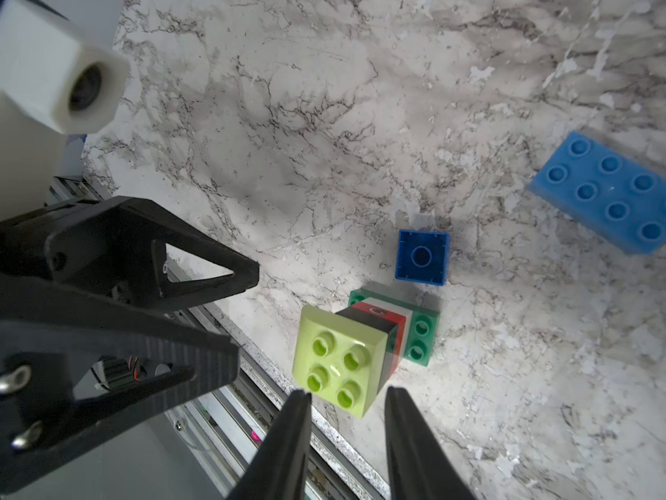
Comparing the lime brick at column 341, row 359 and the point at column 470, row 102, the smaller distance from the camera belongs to the lime brick at column 341, row 359.
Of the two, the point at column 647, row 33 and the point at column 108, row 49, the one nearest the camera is the point at column 108, row 49.
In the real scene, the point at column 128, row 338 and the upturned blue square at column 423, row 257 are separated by 158 millimeters, point to point.
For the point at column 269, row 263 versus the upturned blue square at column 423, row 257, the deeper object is the point at column 269, row 263.
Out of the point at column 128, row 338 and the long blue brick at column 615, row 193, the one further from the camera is the long blue brick at column 615, row 193.
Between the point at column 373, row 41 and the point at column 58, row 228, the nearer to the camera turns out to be the point at column 58, row 228.
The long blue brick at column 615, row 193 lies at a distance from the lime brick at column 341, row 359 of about 162 millimeters.
